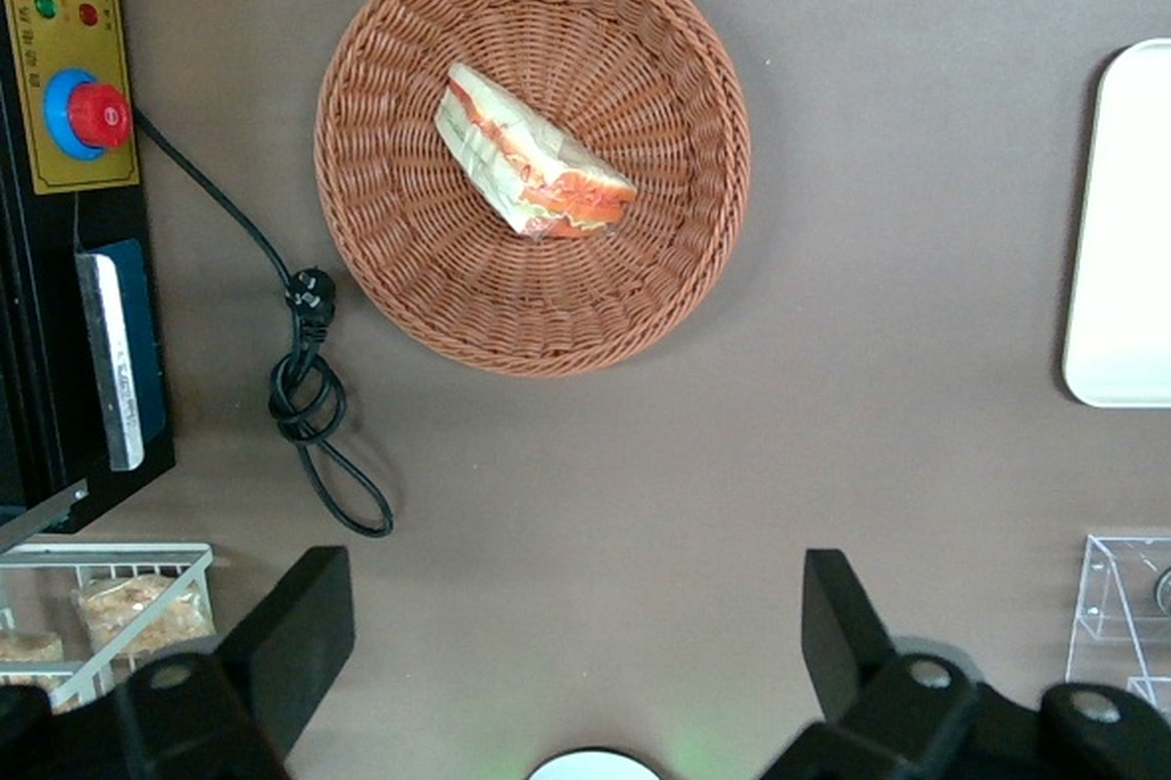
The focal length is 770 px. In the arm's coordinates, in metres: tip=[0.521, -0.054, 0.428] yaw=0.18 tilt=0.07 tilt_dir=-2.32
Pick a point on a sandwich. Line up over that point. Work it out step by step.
Sandwich: at (530, 169)
Going straight down, the gripper lands at: (652, 271)
Offset right in the picture ≈ -0.066 m
Offset up in the picture ≈ 0.075 m
Picture right, in the arm's axes = (cos(yaw), sin(yaw)) = (cos(0.18), sin(0.18)) = (0.984, 0.179)
Picture up, in the arm's axes = (-sin(yaw), cos(yaw)) = (-0.179, 0.984)
Move = offset right × picture right + offset up × picture up = -0.066 × (0.984, 0.179) + 0.075 × (-0.179, 0.984) = (-0.078, 0.062) m
New position = tip + move = (0.521, -0.054) + (-0.078, 0.062) = (0.443, 0.008) m
Distance to move = √((-0.078)² + 0.062²) = 0.100 m
Lined up already (within 0.02 m)? 0.100 ≥ 0.02, so no
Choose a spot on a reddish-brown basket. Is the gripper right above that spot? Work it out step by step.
Reddish-brown basket: at (558, 14)
Going straight down, the gripper lands at: (652, 271)
Offset right in the picture ≈ -0.063 m
Offset up in the picture ≈ 0.177 m
Picture right, in the arm's axes = (cos(yaw), sin(yaw)) = (cos(0.18), sin(0.18)) = (0.984, 0.179)
Picture up, in the arm's axes = (-sin(yaw), cos(yaw)) = (-0.179, 0.984)
Move = offset right × picture right + offset up × picture up = -0.063 × (0.984, 0.179) + 0.177 × (-0.179, 0.984) = (-0.094, 0.163) m
New position = tip + move = (0.521, -0.054) + (-0.094, 0.163) = (0.427, 0.109) m
Distance to move = √((-0.094)² + 0.163²) = 0.188 m
Lined up (within 0.02 m)? 0.188 ≥ 0.02, so no
